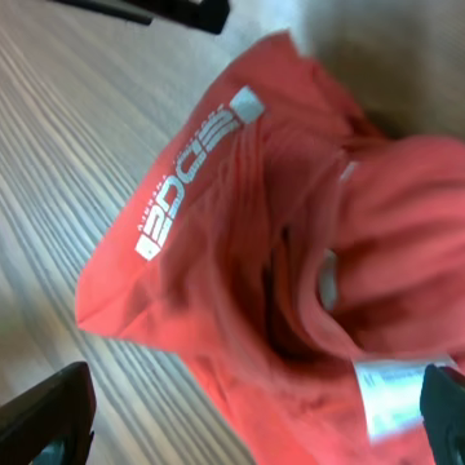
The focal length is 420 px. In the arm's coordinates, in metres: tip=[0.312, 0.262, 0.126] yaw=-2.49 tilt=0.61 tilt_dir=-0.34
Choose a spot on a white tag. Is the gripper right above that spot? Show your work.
White tag: pixel (390, 379)
Going straight down, the gripper lands at: (324, 341)
Gap right in the image ≈ 0.022 m
Gap up in the image ≈ -0.013 m
Image right, in the arm's axes = (cos(yaw), sin(yaw)) = (cos(-2.49), sin(-2.49)) = (-0.795, -0.606)
Image up, in the arm's axes = (-sin(yaw), cos(yaw)) = (0.606, -0.795)
Move = gap right · image right + gap up · image up = 0.022 · (-0.795, -0.606) + (-0.013) · (0.606, -0.795) = (-0.025, -0.003) m
Target = tip + move = (0.312, 0.262) + (-0.025, -0.003) = (0.287, 0.259) m
Distance to move = √((-0.025)² + (-0.003)²) = 0.025 m
Lined up (within 0.02 m)? 0.025 ≥ 0.02, so no
